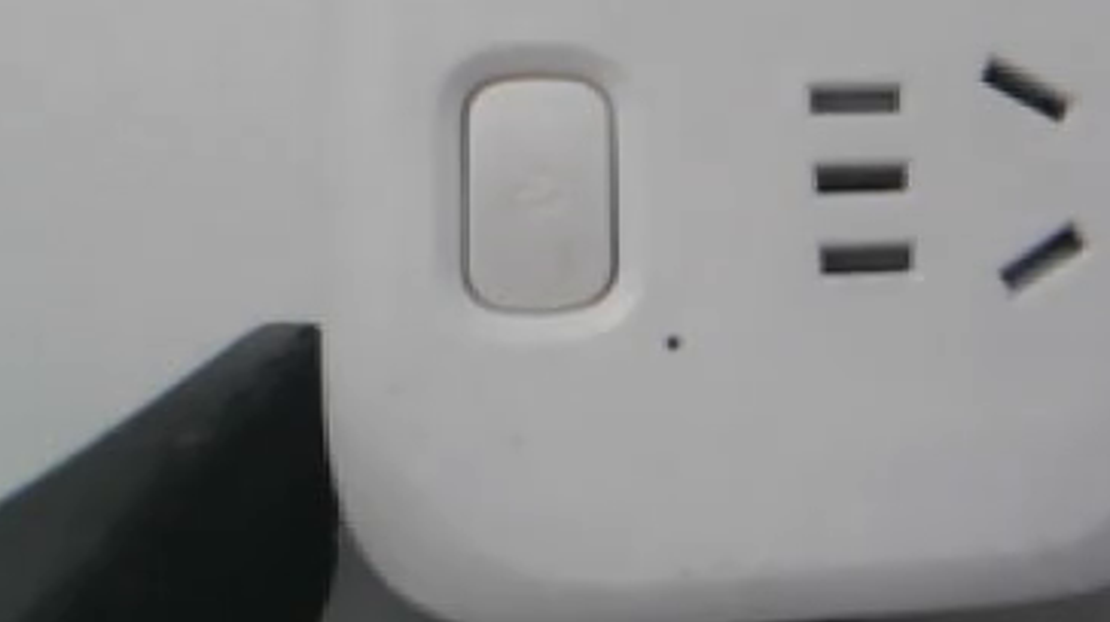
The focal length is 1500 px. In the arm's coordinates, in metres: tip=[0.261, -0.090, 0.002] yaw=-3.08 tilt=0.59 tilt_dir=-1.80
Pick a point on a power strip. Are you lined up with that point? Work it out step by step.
Power strip: pixel (779, 440)
Where the gripper would land: (793, 493)
Offset right in the image ≈ -0.004 m
Offset up in the image ≈ 0.004 m
Image right, in the arm's axes = (cos(yaw), sin(yaw)) = (cos(-3.08), sin(-3.08)) = (-0.998, -0.062)
Image up, in the arm's axes = (-sin(yaw), cos(yaw)) = (0.062, -0.998)
Move = offset right · image right + offset up · image up = -0.004 · (-0.998, -0.062) + 0.004 · (0.062, -0.998) = (0.004, -0.004) m
New position = tip + move = (0.261, -0.090) + (0.004, -0.004) = (0.265, -0.094) m
Length of the move = √(0.004² + (-0.004)²) = 0.006 m
Lined up (within 0.02 m)? 0.006 < 0.02, so yes
